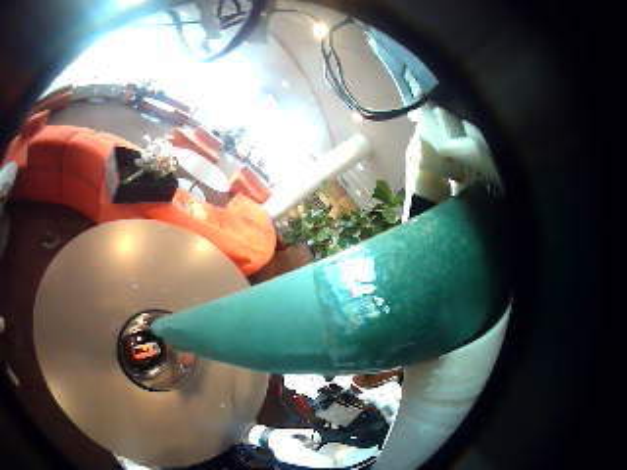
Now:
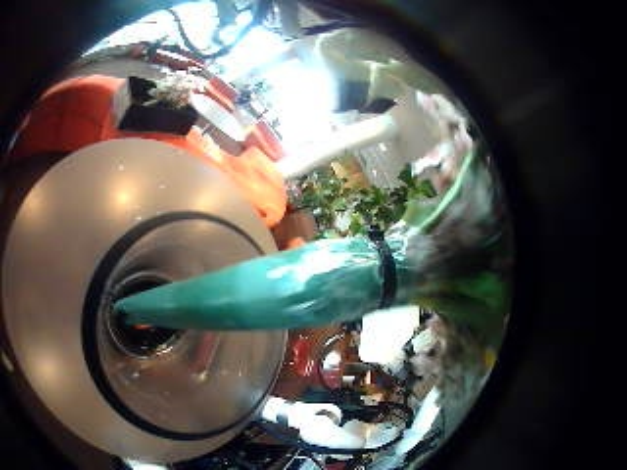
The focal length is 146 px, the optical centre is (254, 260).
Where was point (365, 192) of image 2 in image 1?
[346, 218]
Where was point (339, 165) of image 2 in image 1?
[323, 194]
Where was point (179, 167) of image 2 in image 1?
[162, 241]
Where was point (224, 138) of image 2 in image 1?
[210, 190]
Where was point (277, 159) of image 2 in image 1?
[263, 201]
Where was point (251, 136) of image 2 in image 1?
[237, 182]
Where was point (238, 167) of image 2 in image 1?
[223, 219]
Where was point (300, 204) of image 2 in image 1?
[291, 239]
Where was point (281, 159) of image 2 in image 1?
[266, 200]
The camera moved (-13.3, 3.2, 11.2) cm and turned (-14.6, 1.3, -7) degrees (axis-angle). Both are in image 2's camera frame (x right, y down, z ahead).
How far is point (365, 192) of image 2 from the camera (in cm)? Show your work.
In image 1: (346, 218)
Lens distortion: too large to triangulate
Estimated depth ≈ 167.2 cm
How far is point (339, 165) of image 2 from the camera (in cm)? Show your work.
In image 1: (323, 194)
Lens distortion: too large to triangulate
Estimated depth ≈ 413.1 cm
